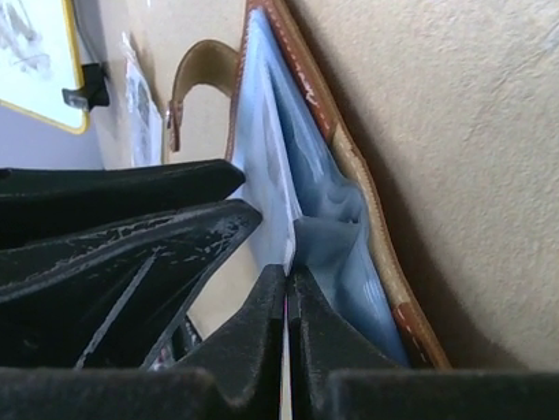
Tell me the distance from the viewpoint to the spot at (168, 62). 278 mm
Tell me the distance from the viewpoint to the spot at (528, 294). 93 mm
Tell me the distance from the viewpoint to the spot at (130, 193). 180 mm
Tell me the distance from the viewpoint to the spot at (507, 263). 96 mm
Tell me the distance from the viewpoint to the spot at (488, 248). 100 mm
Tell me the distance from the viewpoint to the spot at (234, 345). 89 mm
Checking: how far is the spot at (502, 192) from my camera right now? 93 mm
